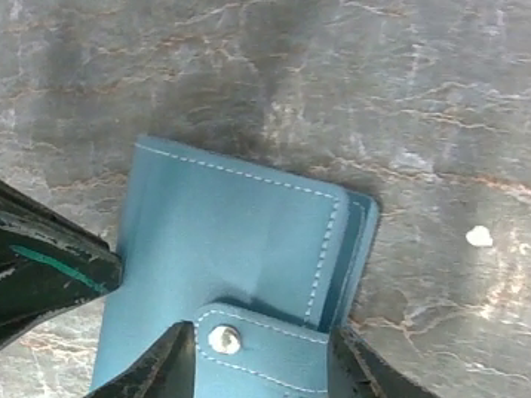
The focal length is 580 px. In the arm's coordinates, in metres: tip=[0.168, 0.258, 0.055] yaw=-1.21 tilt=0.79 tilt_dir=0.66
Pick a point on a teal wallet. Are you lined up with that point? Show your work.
Teal wallet: at (238, 248)
Spot straight below the gripper: (283, 318)
Error right in the picture ≈ -0.014 m
Error up in the picture ≈ 0.020 m
Picture right, in the arm's axes = (cos(yaw), sin(yaw)) = (cos(-1.21), sin(-1.21)) = (0.353, -0.936)
Picture up, in the arm's axes = (-sin(yaw), cos(yaw)) = (0.936, 0.353)
Move = error right · picture right + error up · picture up = -0.014 · (0.353, -0.936) + 0.020 · (0.936, 0.353) = (0.014, 0.020) m
Target = tip + move = (0.168, 0.258) + (0.014, 0.020) = (0.182, 0.278) m
Distance to move = √(0.014² + 0.020²) = 0.024 m
Lined up (within 0.02 m)? 0.024 ≥ 0.02, so no
